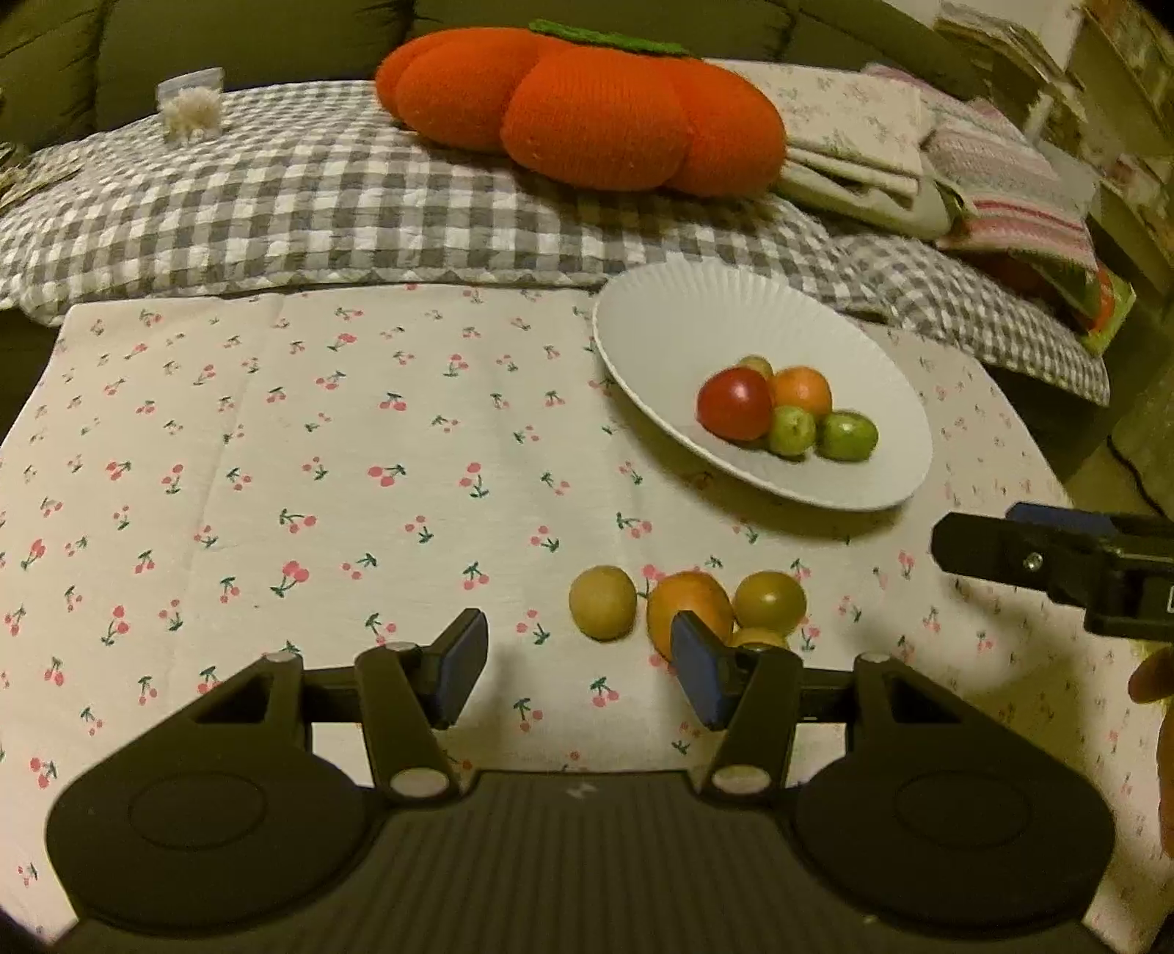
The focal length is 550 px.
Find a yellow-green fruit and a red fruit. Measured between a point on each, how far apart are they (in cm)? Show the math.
Yellow-green fruit: pixel (601, 591), depth ≈ 20.0 cm
Red fruit: pixel (735, 405), depth ≈ 25.4 cm
Offset across the image ≈ 10.3 cm
Depth offset = 25.4 − 20.0 = 5.4 cm
Straight-line distance = √(offset across the image² + depth offset²) = √(10.3² + 5.4²) = 11.6 cm
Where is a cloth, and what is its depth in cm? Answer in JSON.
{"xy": [320, 475], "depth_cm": 23.4}
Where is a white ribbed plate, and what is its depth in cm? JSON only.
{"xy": [674, 323], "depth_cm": 33.0}
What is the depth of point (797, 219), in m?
0.456
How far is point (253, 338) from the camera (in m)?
0.284
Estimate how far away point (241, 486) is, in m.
0.221
